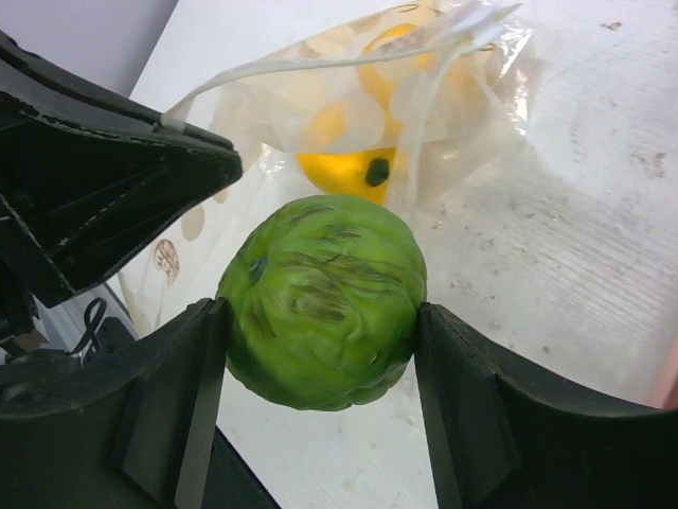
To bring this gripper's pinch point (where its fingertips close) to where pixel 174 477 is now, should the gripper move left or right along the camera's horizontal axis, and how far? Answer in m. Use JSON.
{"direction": "left", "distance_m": 0.028}

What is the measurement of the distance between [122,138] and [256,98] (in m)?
0.136

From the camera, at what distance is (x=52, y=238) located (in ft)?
0.471

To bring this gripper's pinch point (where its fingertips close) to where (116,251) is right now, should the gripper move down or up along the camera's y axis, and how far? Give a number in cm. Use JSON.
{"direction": "up", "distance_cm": 1.9}

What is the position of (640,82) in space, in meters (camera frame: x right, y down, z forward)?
(0.186, -0.106, 0.284)

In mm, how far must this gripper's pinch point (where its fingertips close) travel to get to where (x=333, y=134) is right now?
142

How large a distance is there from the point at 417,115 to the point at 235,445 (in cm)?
30.6

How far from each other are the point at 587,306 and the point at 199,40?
466mm

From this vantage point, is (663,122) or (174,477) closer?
(174,477)

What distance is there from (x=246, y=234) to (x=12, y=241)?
0.294m

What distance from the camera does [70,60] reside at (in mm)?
514

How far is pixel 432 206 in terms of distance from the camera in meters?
0.340

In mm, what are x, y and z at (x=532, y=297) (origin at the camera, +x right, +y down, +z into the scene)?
(124, 27, 296)

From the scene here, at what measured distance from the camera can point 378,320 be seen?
122 millimetres

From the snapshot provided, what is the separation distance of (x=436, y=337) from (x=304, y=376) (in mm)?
36

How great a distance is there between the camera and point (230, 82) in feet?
0.837

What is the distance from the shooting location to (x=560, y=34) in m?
0.313

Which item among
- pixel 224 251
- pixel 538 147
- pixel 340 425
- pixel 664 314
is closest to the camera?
pixel 664 314

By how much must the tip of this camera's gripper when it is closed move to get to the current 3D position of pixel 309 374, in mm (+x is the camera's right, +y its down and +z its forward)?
(-2, 14, -28)

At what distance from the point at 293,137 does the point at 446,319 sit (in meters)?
0.176

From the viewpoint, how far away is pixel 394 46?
0.267 m

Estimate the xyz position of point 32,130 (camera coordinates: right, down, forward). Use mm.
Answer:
(-81, -32, 118)

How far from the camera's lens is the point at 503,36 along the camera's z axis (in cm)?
33.3

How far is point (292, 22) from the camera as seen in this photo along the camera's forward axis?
438 mm

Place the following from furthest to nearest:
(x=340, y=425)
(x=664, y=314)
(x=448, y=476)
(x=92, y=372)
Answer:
(x=340, y=425) → (x=664, y=314) → (x=448, y=476) → (x=92, y=372)

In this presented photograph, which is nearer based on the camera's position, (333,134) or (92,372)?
(92,372)
